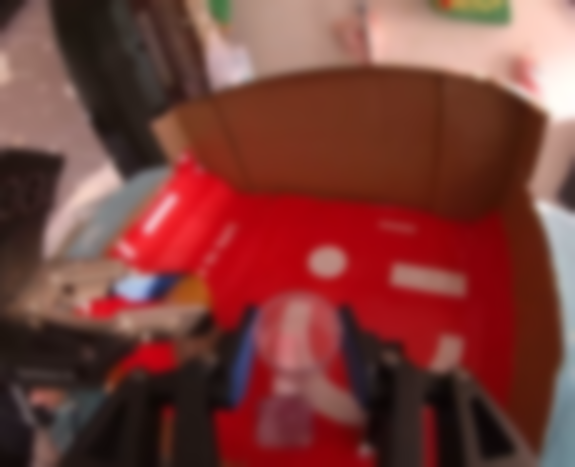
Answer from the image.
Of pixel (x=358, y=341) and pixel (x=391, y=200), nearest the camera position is pixel (x=358, y=341).
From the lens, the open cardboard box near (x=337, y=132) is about 0.193 m away.
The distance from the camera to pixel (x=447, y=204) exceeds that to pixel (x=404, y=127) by 0.025 m.
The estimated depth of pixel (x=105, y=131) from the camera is 1.672 m.
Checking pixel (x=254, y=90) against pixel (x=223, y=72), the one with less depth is pixel (x=254, y=90).
